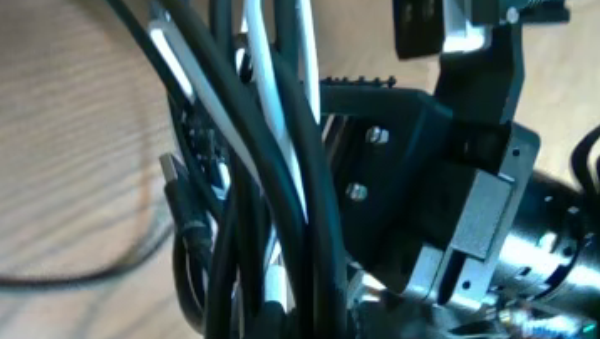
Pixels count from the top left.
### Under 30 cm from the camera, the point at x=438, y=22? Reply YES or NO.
YES

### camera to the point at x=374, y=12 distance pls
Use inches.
23.4 in

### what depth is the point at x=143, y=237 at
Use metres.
0.305 m

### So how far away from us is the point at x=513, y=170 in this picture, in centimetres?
17.1 cm

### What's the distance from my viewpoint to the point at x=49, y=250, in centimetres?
25.0 cm

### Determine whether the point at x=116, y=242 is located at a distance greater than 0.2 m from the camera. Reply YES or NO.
YES

